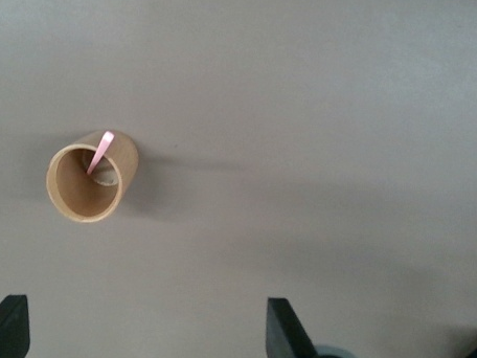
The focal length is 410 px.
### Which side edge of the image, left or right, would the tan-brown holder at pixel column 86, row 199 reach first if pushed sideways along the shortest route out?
left

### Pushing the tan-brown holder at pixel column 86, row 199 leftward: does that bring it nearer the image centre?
no

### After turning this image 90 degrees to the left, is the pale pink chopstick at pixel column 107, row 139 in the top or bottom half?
bottom

